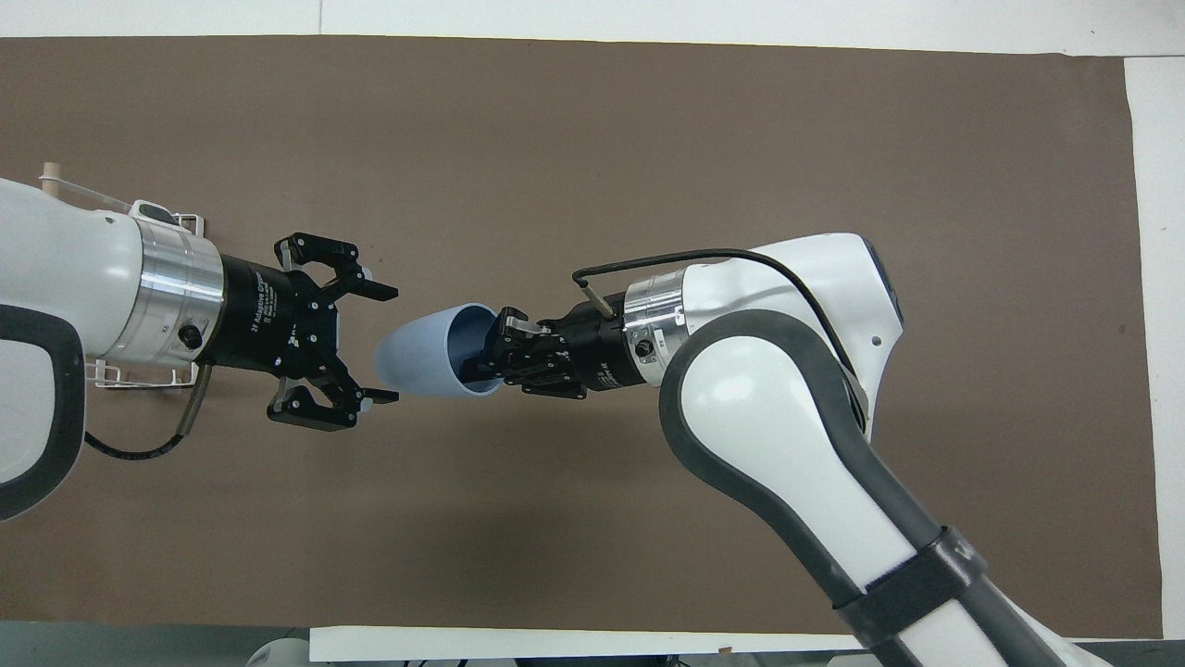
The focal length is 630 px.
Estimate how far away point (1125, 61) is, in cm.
88.9
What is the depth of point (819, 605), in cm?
81.9
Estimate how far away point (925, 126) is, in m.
0.880
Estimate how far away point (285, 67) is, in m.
0.881
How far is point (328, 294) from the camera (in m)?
0.488
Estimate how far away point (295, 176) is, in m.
0.868
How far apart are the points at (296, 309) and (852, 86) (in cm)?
79.7
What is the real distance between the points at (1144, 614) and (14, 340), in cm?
117.4
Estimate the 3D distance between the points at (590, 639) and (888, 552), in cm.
62.2
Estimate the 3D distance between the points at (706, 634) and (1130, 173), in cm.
86.0
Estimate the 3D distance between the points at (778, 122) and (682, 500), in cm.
53.7
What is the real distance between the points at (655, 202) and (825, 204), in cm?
23.4
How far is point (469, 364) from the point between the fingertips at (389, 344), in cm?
7.2
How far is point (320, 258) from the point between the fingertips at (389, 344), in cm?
9.2
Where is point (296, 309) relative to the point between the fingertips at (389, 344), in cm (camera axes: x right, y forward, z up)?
-2.7, -11.5, 2.6
